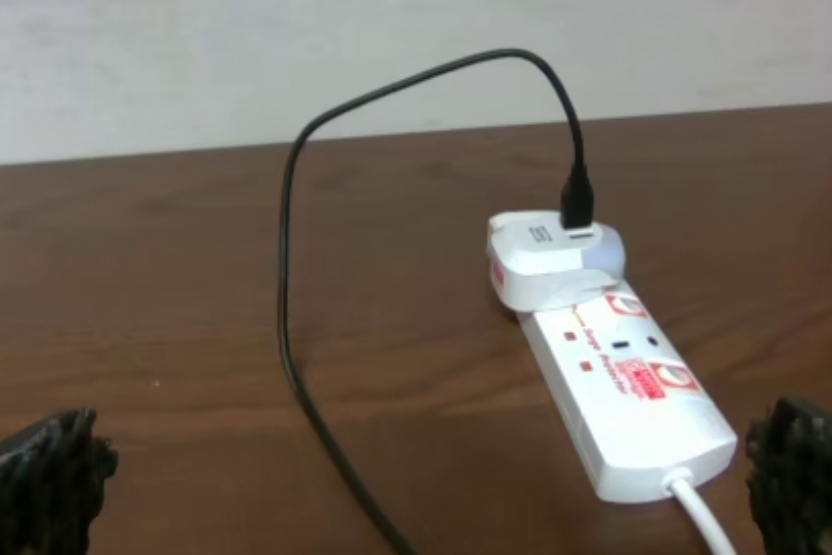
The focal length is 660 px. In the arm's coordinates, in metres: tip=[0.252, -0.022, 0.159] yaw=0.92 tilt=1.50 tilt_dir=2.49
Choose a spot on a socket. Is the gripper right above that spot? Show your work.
Socket: pixel (614, 372)
Spot straight below the gripper: below the image
Error right in the image ≈ 0.087 m
Error up in the image ≈ 0.170 m
Image right, in the arm's axes = (cos(yaw), sin(yaw)) = (cos(0.92), sin(0.92)) = (0.606, 0.796)
Image up, in the arm's axes = (-sin(yaw), cos(yaw)) = (-0.796, 0.606)
Move = error right * image right + error up * image up = 0.087 * (0.606, 0.796) + 0.170 * (-0.796, 0.606) = (-0.083, 0.172) m
Goal = tip + move = (0.252, -0.022) + (-0.083, 0.172) = (0.169, 0.150) m
Length of the move = sqrt((-0.083)^2 + 0.172^2) = 0.191 m
Lined up (within 0.02 m)? 0.191 >= 0.02, so no
